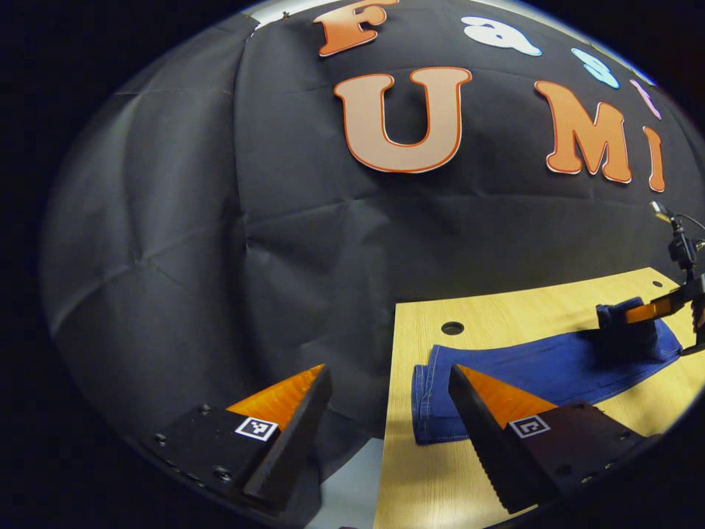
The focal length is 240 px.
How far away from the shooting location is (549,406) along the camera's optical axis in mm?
59

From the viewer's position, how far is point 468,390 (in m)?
0.097

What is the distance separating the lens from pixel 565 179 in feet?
1.211

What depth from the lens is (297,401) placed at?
98 mm

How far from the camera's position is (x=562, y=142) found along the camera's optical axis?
0.316 metres

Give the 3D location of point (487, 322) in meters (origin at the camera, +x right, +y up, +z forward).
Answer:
(0.335, -0.168, 0.501)

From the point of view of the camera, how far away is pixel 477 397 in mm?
87

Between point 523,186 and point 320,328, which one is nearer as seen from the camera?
point 523,186

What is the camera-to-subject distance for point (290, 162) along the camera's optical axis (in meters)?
0.491

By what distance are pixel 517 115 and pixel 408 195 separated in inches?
14.37

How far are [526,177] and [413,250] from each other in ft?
1.200

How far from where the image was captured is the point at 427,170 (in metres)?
0.467

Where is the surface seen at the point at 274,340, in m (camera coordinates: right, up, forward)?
(-0.208, -0.218, 0.556)

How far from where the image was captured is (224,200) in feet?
1.418

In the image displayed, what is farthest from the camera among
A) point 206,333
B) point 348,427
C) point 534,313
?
point 348,427

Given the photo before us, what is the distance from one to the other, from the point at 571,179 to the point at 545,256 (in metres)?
0.270

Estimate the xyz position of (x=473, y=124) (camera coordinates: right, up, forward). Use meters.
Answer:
(0.251, 0.358, 0.382)

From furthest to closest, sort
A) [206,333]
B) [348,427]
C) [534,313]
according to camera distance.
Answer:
[348,427]
[534,313]
[206,333]

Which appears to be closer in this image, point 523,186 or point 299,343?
point 523,186

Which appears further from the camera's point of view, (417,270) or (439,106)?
(417,270)

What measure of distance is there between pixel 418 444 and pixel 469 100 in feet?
2.480

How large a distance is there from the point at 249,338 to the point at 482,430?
517mm

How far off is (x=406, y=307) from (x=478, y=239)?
0.298 meters
